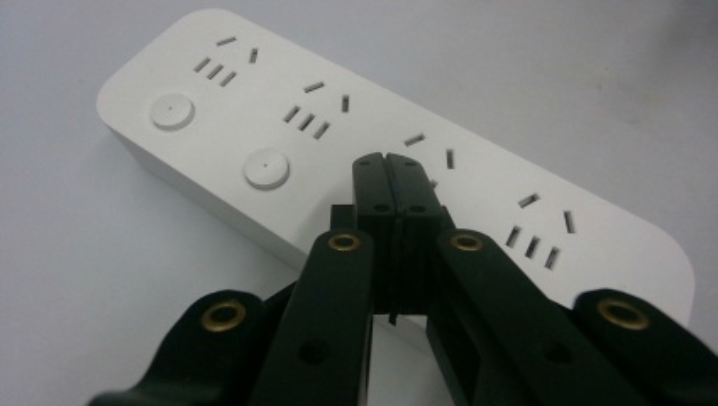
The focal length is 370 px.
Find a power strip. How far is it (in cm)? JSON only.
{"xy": [237, 114], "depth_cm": 13.0}
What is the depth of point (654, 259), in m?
0.111
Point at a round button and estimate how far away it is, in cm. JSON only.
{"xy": [173, 107], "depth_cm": 12.9}
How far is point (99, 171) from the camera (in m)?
0.154
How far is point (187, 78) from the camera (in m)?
0.136
